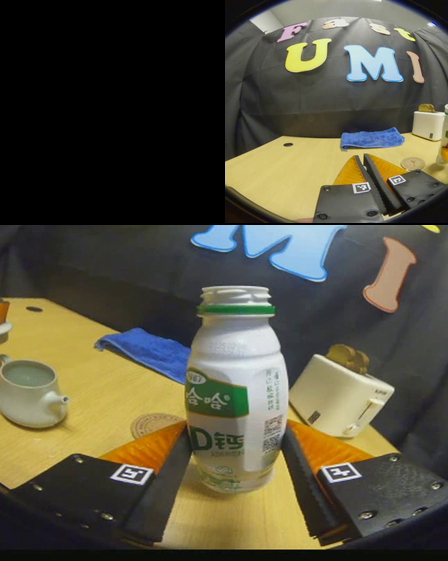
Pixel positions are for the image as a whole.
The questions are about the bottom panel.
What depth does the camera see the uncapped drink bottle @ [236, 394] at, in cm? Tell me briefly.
The distance from the camera to the uncapped drink bottle @ [236, 394] is 10.4 cm.
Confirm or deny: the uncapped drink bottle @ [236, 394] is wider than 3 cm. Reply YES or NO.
YES
